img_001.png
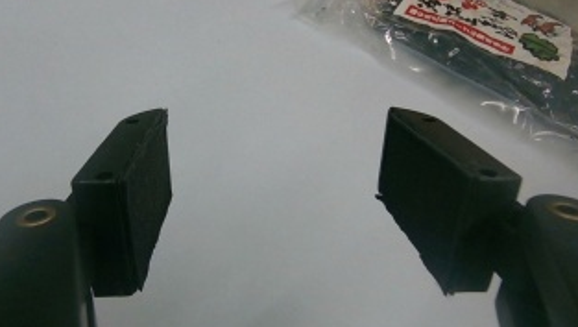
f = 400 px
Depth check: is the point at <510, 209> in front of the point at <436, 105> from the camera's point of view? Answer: Yes.
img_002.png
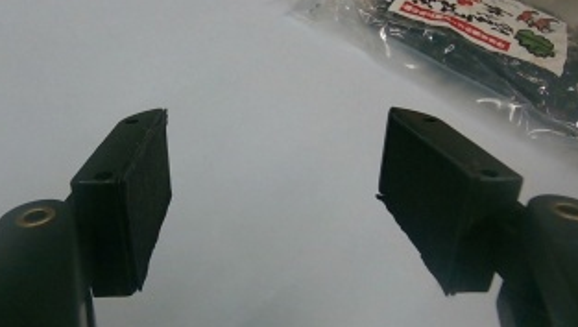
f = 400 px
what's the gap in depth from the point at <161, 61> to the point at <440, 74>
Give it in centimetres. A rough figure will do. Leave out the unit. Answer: 6
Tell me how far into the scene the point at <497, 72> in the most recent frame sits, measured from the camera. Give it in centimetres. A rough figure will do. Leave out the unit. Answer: 27
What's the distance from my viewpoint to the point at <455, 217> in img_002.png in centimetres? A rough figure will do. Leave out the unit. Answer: 8
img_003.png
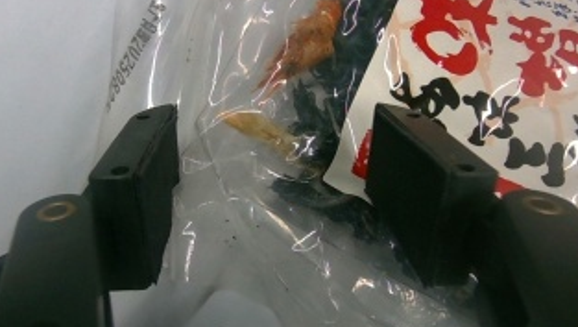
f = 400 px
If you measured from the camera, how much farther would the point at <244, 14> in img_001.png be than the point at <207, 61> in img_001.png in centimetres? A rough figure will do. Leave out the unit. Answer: 4
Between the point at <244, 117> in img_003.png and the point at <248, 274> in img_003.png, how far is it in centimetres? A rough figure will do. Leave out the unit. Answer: 4
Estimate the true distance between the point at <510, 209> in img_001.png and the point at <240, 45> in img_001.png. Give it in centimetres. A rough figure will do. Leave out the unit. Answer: 21
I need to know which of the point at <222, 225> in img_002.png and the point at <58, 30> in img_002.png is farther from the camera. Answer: point at <58, 30> in img_002.png
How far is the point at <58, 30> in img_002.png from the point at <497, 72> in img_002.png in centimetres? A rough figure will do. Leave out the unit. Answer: 28
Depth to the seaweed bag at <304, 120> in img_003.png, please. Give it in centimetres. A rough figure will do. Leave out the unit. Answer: 10
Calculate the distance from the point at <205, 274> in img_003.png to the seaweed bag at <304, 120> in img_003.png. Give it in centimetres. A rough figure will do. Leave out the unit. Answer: 4
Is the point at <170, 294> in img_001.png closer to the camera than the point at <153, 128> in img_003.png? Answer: No.
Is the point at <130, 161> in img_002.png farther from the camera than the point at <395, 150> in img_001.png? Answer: No.
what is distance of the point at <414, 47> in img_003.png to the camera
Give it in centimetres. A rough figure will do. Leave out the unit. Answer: 11
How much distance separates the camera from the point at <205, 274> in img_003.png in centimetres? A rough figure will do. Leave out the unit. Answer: 9
